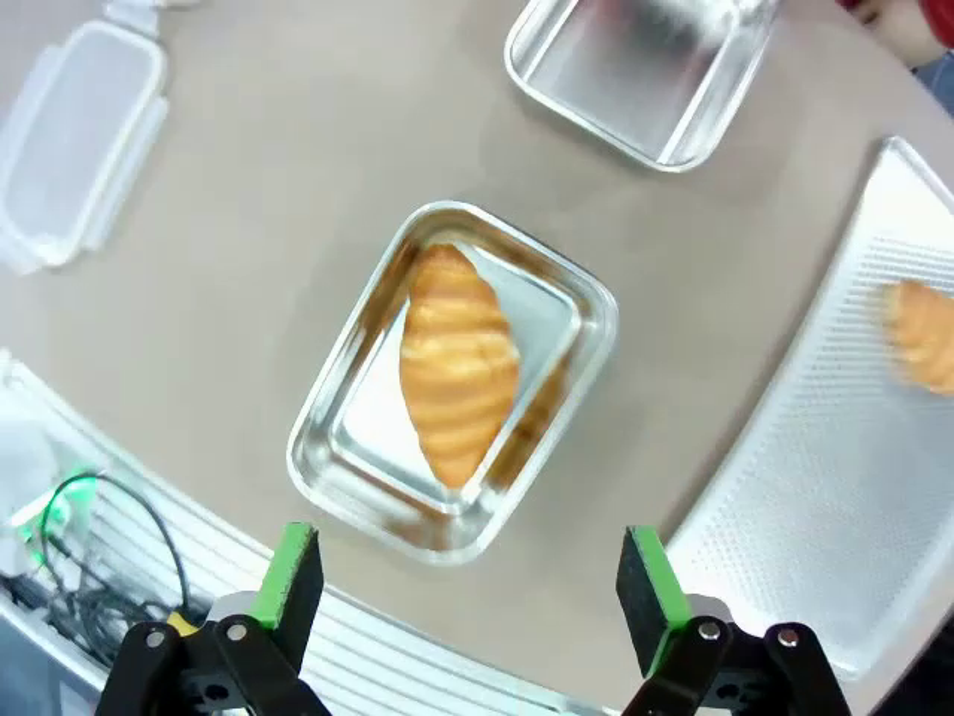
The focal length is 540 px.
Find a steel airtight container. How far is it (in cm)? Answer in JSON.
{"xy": [342, 449], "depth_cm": 34.2}
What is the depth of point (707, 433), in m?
0.346
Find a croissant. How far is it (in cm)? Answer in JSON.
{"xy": [456, 364], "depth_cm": 29.2}
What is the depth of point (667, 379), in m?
0.339
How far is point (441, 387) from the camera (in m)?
0.294
